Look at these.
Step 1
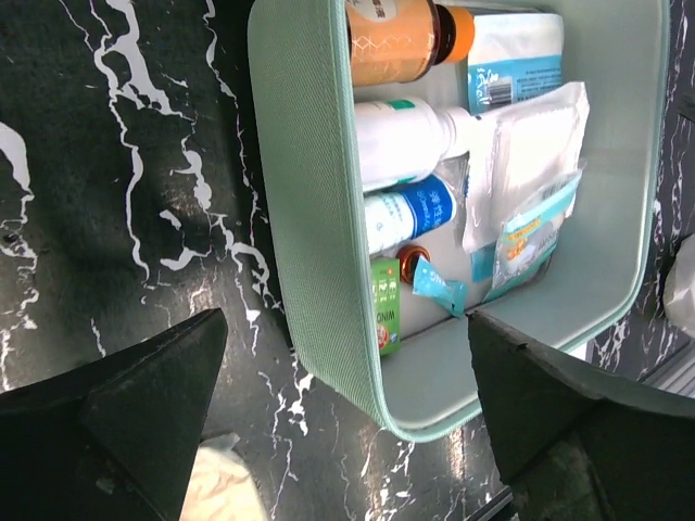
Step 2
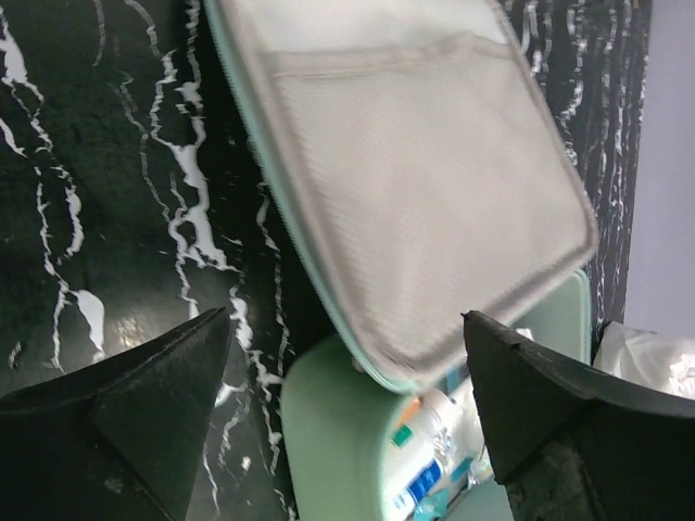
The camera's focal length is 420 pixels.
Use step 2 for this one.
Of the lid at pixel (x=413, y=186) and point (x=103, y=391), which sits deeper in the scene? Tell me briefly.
That would be the lid at pixel (x=413, y=186).

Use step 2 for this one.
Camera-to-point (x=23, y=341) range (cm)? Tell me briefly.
Depth: 16.5 centimetres.

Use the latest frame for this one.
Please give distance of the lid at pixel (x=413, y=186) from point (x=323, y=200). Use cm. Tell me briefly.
I get 5.7 centimetres.

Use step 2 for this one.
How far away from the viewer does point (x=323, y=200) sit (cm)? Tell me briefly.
Depth: 17.7 centimetres.

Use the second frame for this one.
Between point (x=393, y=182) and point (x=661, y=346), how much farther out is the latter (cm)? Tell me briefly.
Approximately 37.1 centimetres.

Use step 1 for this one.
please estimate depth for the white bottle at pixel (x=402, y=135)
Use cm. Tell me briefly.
20.9 centimetres from the camera.

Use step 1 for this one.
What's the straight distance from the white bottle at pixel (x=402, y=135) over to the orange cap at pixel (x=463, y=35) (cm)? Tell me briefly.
Around 7.0 centimetres, point to point.

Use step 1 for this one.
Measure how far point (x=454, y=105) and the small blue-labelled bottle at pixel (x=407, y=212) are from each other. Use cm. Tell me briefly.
Estimated: 8.6 centimetres.

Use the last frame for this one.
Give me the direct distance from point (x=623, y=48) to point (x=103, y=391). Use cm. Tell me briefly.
approx 69.8 centimetres

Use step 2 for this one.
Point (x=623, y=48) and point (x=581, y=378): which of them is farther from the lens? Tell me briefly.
Point (x=623, y=48) is the farther one.

